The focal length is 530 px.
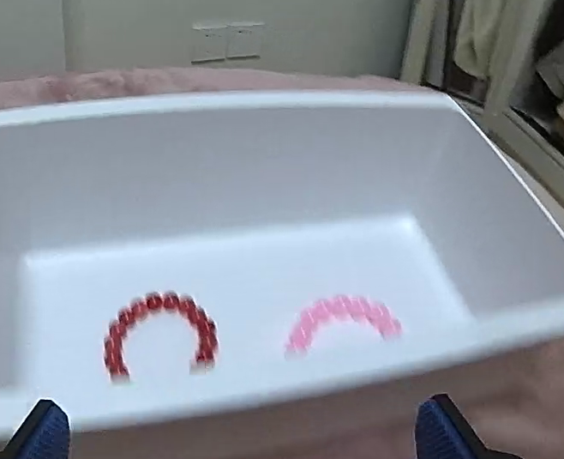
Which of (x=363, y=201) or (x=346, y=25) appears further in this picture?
(x=346, y=25)

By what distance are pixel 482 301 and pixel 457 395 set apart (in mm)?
81

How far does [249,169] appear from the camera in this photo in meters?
0.314

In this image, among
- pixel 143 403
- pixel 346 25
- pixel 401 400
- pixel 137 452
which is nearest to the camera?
pixel 143 403

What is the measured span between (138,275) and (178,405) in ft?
0.563

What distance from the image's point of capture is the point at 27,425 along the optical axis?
0.289 ft

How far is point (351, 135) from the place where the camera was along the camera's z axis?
0.320m

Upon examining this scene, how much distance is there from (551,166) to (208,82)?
4.747 feet

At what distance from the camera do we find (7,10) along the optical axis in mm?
806

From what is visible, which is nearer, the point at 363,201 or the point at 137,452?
the point at 137,452

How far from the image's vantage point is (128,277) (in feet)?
1.016

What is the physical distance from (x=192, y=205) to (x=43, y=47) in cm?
77.2

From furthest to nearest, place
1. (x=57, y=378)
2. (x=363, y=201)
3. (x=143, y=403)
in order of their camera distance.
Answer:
(x=363, y=201)
(x=57, y=378)
(x=143, y=403)

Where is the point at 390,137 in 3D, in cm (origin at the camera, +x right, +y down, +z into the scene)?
(7.0, -5.9, 33.1)

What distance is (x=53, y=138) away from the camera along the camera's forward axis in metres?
0.257

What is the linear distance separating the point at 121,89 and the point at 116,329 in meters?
0.253

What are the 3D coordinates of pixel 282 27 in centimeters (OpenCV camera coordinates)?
(0.8, -49.5, 122.9)

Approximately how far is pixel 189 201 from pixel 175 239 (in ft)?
0.101

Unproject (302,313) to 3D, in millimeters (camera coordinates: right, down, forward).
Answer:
(12, 50, 311)

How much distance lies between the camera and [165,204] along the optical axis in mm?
312

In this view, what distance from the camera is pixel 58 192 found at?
0.282 m

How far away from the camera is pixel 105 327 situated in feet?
0.923

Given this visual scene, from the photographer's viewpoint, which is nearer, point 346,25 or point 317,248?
point 317,248
